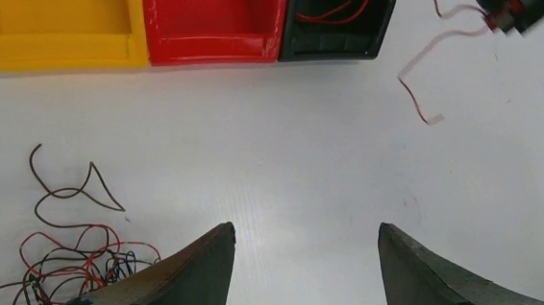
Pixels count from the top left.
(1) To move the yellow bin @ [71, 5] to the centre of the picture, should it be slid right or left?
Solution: right
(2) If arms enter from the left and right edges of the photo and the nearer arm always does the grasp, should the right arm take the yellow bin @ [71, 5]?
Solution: no
